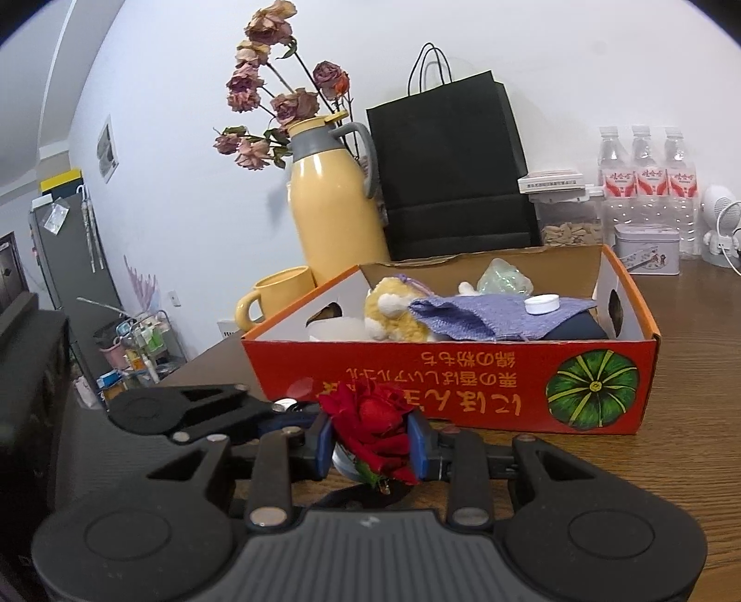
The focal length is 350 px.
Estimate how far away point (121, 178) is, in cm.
137.8
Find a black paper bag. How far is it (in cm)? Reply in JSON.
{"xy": [449, 167], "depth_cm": 50.6}
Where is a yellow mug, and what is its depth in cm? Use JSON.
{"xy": [278, 297], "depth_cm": 50.7}
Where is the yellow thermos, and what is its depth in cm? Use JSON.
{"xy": [334, 218], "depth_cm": 50.1}
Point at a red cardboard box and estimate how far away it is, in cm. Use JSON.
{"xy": [463, 371], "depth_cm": 20.6}
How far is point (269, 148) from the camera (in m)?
0.580
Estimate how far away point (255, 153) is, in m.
0.562
